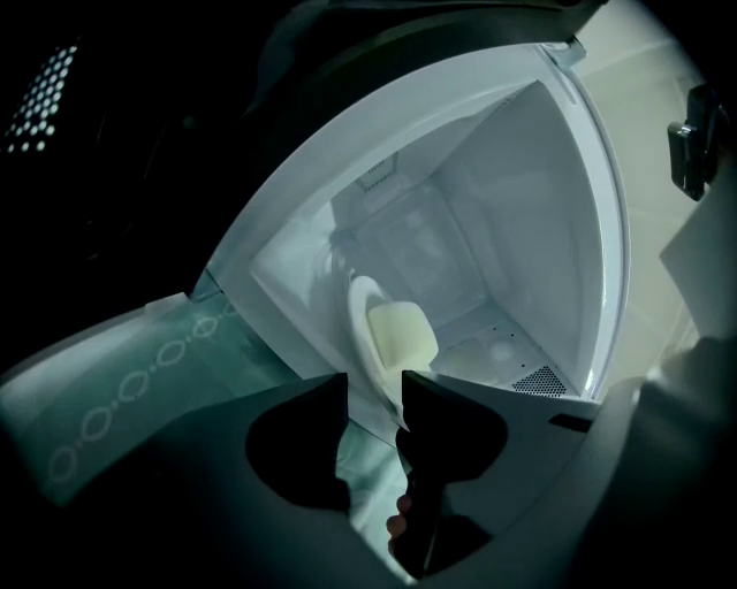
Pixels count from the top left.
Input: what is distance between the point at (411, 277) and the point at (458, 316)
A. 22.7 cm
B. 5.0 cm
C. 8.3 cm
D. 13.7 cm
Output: D. 13.7 cm
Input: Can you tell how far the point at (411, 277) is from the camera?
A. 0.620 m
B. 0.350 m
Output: B. 0.350 m
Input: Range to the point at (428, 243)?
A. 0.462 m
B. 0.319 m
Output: B. 0.319 m
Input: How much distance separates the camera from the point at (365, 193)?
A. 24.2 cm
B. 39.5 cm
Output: A. 24.2 cm
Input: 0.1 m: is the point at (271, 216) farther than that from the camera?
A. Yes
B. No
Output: B. No
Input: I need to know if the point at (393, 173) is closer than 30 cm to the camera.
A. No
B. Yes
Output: B. Yes
